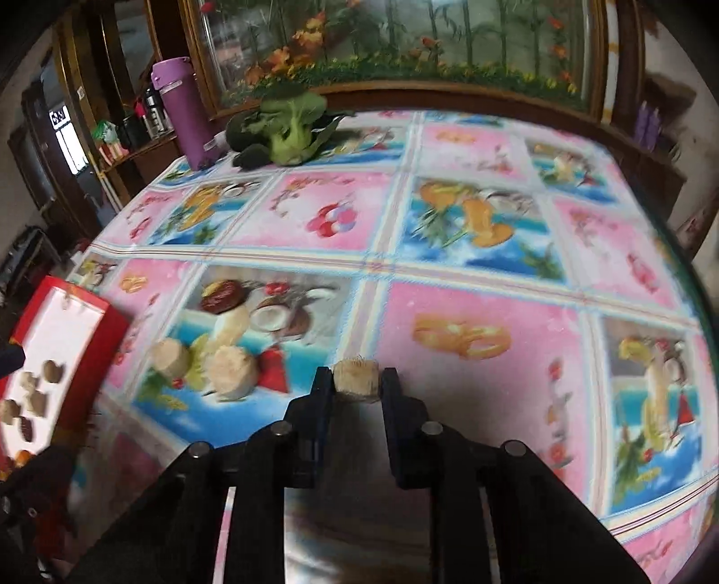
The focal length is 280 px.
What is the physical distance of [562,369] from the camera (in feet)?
0.368

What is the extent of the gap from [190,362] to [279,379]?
0.204 ft

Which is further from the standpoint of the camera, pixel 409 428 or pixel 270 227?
pixel 270 227

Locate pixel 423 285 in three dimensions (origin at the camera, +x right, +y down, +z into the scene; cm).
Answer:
(3.9, -1.1, 15.6)

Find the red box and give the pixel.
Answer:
[112,318]

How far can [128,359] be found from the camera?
5.81 inches

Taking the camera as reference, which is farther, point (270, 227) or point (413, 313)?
point (270, 227)

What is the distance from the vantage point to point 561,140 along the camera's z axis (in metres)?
0.265

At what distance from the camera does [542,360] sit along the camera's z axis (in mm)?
118

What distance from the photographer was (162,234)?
0.244 metres

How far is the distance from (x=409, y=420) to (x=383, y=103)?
1.115 m

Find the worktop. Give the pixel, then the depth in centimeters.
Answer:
(471, 314), 14.0 centimeters

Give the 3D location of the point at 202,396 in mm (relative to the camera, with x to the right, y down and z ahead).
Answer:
(-83, 50, 128)

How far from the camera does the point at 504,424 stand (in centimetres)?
10.3

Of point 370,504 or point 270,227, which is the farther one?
point 270,227

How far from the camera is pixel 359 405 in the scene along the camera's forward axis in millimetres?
119

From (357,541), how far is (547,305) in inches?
6.21

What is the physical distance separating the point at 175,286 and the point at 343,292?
13.8 centimetres

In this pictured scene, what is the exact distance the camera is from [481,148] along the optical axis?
27.1 cm
